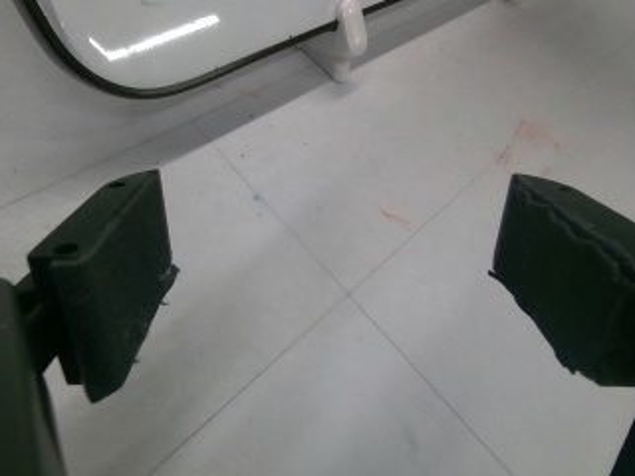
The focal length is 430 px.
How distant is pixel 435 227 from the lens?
0.594 feet

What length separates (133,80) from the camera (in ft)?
0.427

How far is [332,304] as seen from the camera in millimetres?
150

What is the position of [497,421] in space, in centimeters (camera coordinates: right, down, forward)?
(6.1, 6.3, 14.8)

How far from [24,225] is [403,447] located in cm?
13.8

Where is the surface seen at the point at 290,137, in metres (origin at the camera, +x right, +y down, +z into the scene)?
(-0.011, -0.042, 0.180)

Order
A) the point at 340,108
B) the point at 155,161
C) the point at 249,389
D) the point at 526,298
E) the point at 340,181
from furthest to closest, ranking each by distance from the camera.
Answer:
the point at 340,108 > the point at 340,181 > the point at 155,161 > the point at 249,389 > the point at 526,298

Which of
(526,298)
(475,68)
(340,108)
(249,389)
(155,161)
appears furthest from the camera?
(475,68)

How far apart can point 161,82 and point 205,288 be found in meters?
0.068

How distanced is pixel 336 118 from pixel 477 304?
0.099 metres

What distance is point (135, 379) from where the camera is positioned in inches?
4.74

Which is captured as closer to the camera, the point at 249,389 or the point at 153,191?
the point at 153,191

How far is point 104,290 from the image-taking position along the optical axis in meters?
0.071

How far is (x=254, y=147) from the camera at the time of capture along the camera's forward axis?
0.566 feet

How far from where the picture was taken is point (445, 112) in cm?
21.9

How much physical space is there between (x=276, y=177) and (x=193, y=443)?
0.097 metres

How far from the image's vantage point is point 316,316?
0.146 metres

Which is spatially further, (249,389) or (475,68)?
(475,68)

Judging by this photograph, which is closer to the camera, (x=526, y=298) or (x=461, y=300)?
(x=526, y=298)

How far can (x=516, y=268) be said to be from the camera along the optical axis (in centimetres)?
9.3

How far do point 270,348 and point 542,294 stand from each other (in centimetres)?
8.1

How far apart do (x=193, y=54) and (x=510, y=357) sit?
0.157 metres

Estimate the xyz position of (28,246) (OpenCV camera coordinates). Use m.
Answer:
(-0.089, 0.003, 0.129)
